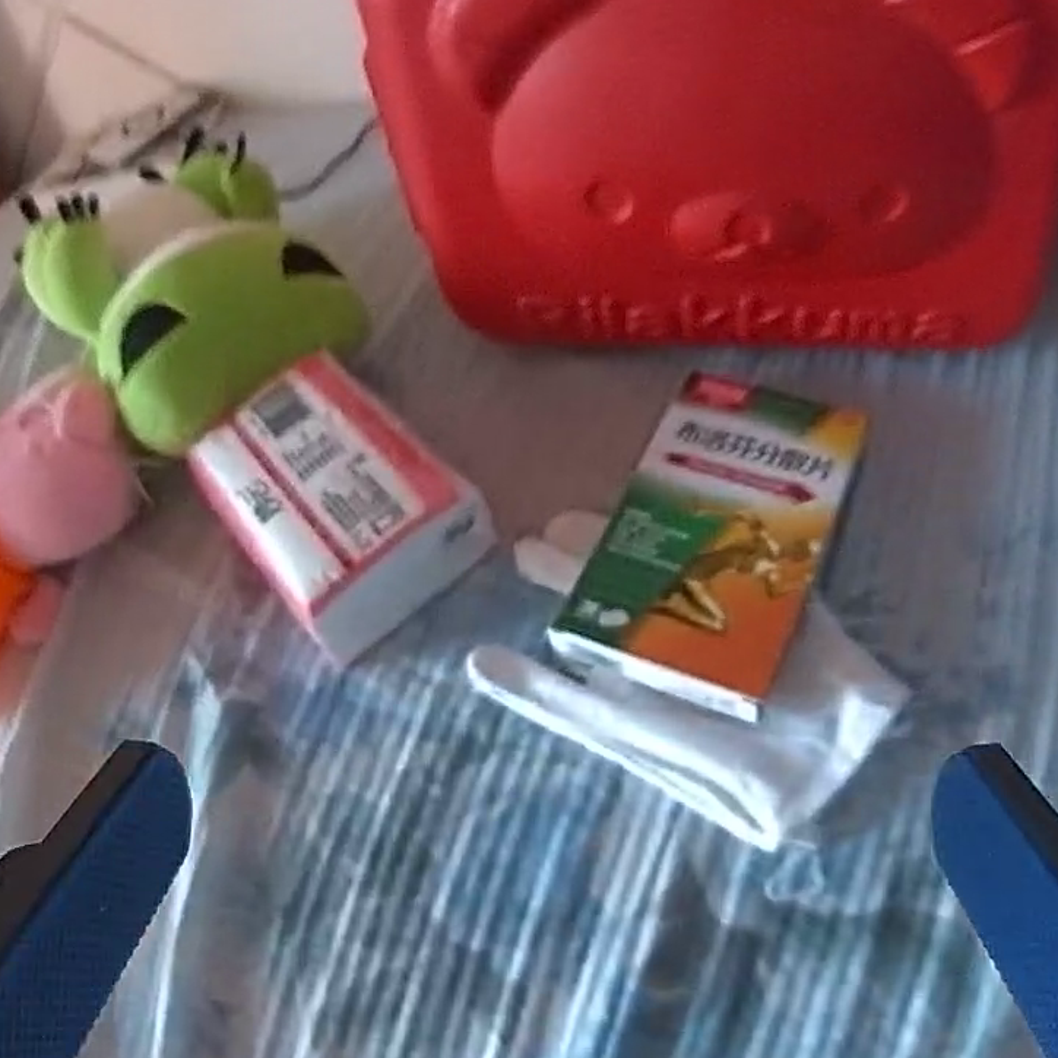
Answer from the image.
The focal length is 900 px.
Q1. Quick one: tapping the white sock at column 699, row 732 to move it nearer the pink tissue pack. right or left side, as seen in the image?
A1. right

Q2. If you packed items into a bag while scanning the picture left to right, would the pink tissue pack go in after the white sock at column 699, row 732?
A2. no

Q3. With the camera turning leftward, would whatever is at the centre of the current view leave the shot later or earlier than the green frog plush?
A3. earlier

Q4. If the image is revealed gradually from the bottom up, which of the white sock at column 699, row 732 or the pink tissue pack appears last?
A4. the pink tissue pack

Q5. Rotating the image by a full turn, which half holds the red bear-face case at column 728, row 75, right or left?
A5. right

